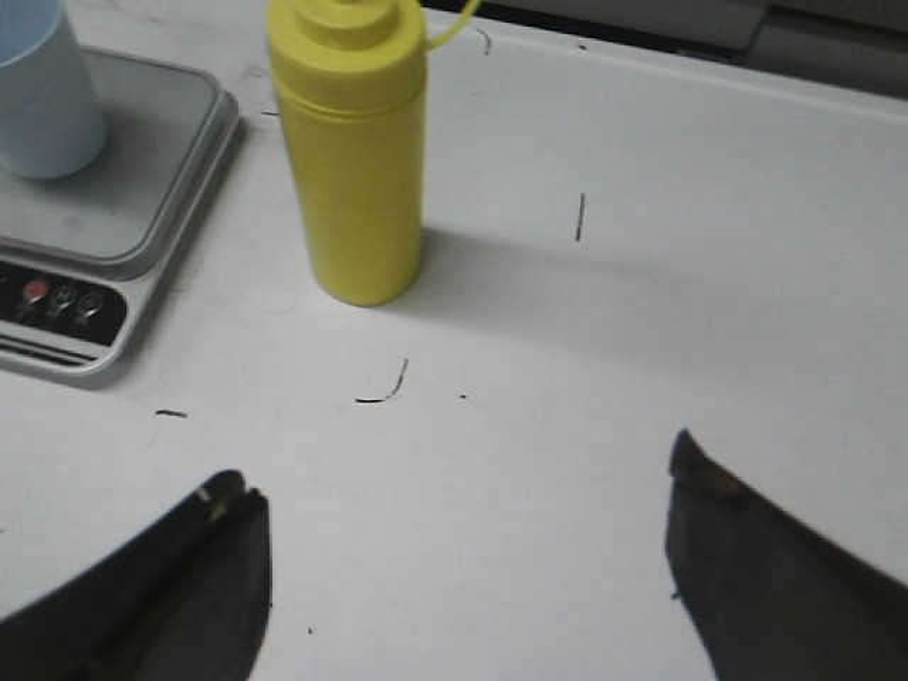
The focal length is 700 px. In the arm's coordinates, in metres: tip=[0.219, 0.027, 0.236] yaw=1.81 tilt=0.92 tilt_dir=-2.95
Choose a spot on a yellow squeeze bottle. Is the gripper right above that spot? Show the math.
Yellow squeeze bottle: at (348, 57)
Where the gripper would land: (437, 669)
Offset right in the picture ≈ -0.036 m
Offset up in the picture ≈ 0.183 m
Picture right, in the arm's axes = (cos(yaw), sin(yaw)) = (cos(1.81), sin(1.81)) = (-0.237, 0.972)
Picture up, in the arm's axes = (-sin(yaw), cos(yaw)) = (-0.972, -0.237)
Move = offset right × picture right + offset up × picture up = -0.036 × (-0.237, 0.972) + 0.183 × (-0.972, -0.237) = (-0.169, -0.078) m
Target = tip + move = (0.219, 0.027) + (-0.169, -0.078) = (0.050, -0.051) m
Length of the move = √((-0.169)² + (-0.078)²) = 0.186 m
Lined up (within 0.02 m)? 0.186 ≥ 0.02, so no
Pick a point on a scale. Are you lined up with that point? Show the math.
Scale: at (95, 237)
Where the gripper would land: (437, 669)
Offset right in the picture ≈ -0.175 m
Offset up in the picture ≈ 0.194 m
Picture right, in the arm's axes = (cos(yaw), sin(yaw)) = (cos(1.81), sin(1.81)) = (-0.237, 0.972)
Picture up, in the arm's axes = (-sin(yaw), cos(yaw)) = (-0.972, -0.237)
Move = offset right × picture right + offset up × picture up = -0.175 × (-0.237, 0.972) + 0.194 × (-0.972, -0.237) = (-0.147, -0.216) m
Target = tip + move = (0.219, 0.027) + (-0.147, -0.216) = (0.072, -0.189) m
Length of the move = √((-0.147)² + (-0.216)²) = 0.261 m
Lined up (within 0.02 m)? 0.261 ≥ 0.02, so no
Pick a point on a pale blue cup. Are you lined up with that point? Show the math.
Pale blue cup: at (51, 119)
Where the gripper would land: (437, 669)
Offset right in the picture ≈ -0.187 m
Offset up in the picture ≈ 0.229 m
Picture right, in the arm's axes = (cos(yaw), sin(yaw)) = (cos(1.81), sin(1.81)) = (-0.237, 0.972)
Picture up, in the arm's axes = (-sin(yaw), cos(yaw)) = (-0.972, -0.237)
Move = offset right × picture right + offset up × picture up = -0.187 × (-0.237, 0.972) + 0.229 × (-0.972, -0.237) = (-0.178, -0.236) m
Target = tip + move = (0.219, 0.027) + (-0.178, -0.236) = (0.041, -0.209) m
Length of the move = √((-0.178)² + (-0.236)²) = 0.296 m
Lined up (within 0.02 m)? 0.296 ≥ 0.02, so no
